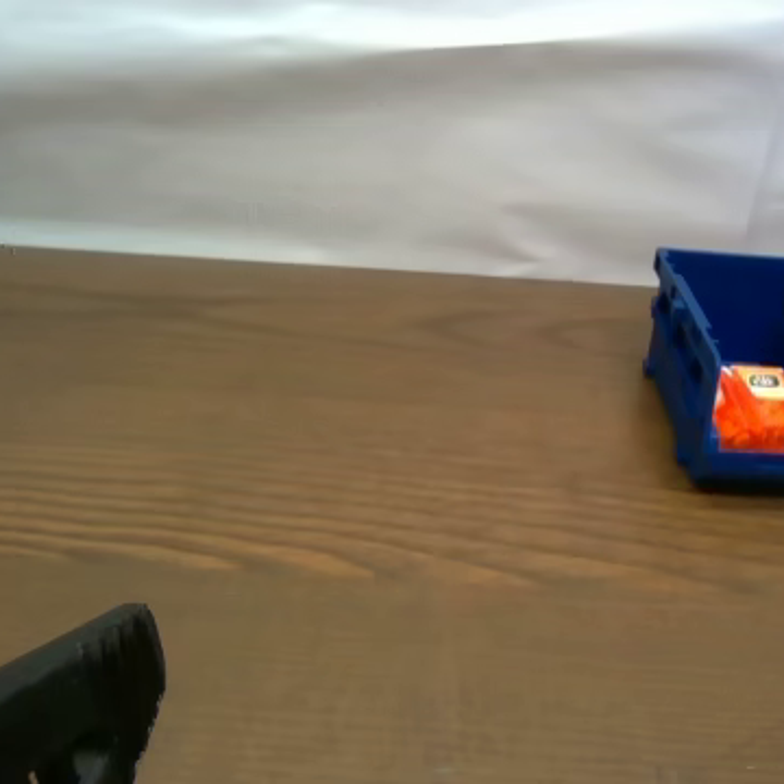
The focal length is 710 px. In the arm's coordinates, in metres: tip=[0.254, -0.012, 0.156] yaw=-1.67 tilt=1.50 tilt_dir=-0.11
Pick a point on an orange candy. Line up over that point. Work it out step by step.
Orange candy: at (767, 423)
Going straight down, the gripper lands: below the picture
Gap right in the picture ≈ 0.143 m
Gap up in the picture ≈ 0.257 m
Picture right, in the arm's axes = (cos(yaw), sin(yaw)) = (cos(-1.67), sin(-1.67)) = (-0.099, -0.995)
Picture up, in the arm's axes = (-sin(yaw), cos(yaw)) = (0.995, -0.099)
Move = gap right × picture right + gap up × picture up = 0.143 × (-0.099, -0.995) + 0.257 × (0.995, -0.099) = (0.242, -0.168) m
Goal = tip + move = (0.254, -0.012) + (0.242, -0.168) = (0.496, -0.180) m
Distance to move = √(0.242² + (-0.168)²) = 0.295 m
Lined up before the move (within 0.02 m)? 0.295 ≥ 0.02, so no
